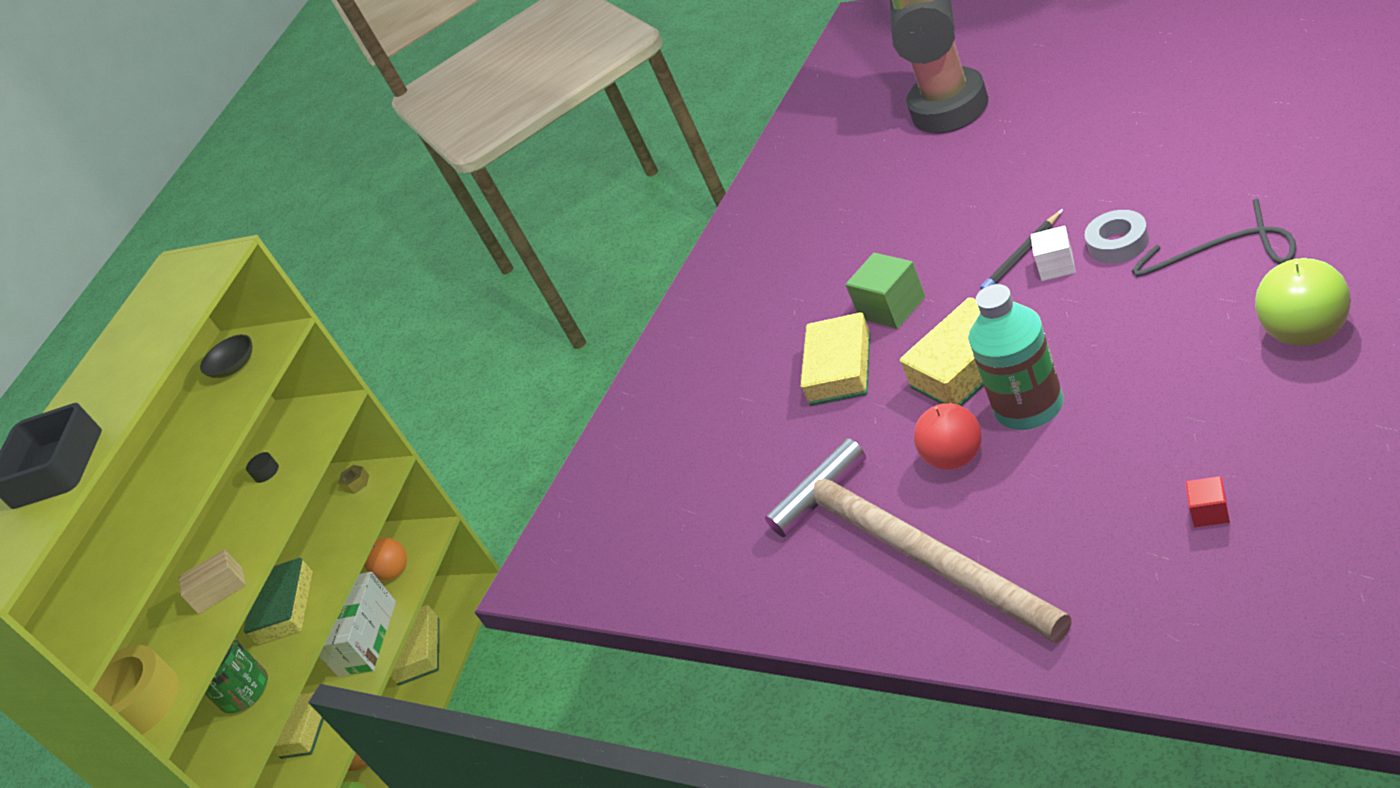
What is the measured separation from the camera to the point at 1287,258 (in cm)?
135.3

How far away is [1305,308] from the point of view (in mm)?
1231

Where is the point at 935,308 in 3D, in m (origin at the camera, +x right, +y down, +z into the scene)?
(0.242, -0.088, 1.499)

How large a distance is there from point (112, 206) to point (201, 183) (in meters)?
0.24

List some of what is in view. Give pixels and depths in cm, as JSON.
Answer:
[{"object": "bottle", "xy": [1014, 361], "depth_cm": 127.6}, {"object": "hammer", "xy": [910, 542], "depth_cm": 125.5}]

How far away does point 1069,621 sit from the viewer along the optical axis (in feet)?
3.78

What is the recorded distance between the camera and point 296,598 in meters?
2.05

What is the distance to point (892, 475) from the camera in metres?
1.35

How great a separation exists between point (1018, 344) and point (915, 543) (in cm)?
19.6

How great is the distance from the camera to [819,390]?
144.6 cm

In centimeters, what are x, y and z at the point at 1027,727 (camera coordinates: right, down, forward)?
(41.6, 42.3, 184.8)

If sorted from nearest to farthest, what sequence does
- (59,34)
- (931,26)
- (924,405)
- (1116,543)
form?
(1116,543) → (924,405) → (931,26) → (59,34)

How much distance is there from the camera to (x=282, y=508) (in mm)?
2011

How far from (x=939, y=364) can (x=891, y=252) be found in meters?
0.25

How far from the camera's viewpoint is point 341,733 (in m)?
1.30

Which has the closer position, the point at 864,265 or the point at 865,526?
the point at 865,526

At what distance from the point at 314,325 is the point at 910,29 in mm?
948

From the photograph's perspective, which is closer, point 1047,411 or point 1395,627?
point 1395,627
